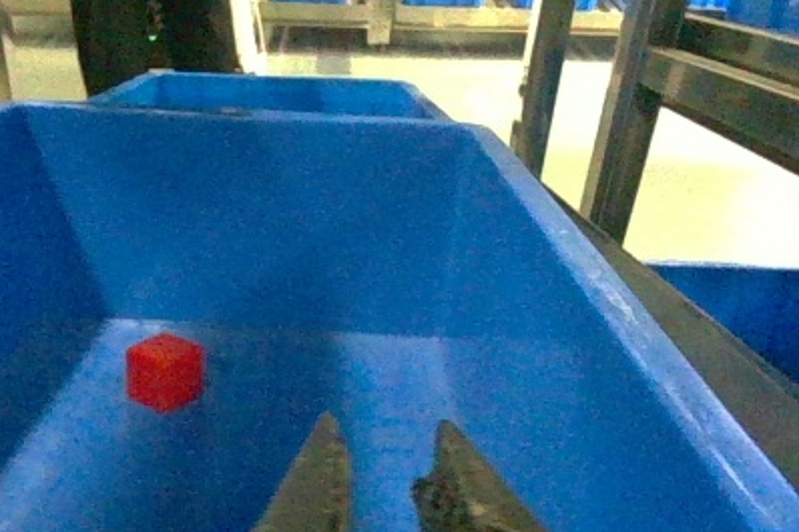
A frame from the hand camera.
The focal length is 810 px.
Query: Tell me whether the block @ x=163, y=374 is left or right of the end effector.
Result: Left
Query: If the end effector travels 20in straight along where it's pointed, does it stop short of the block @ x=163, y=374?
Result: No
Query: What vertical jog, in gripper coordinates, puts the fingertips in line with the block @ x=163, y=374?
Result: Down by 9.7in
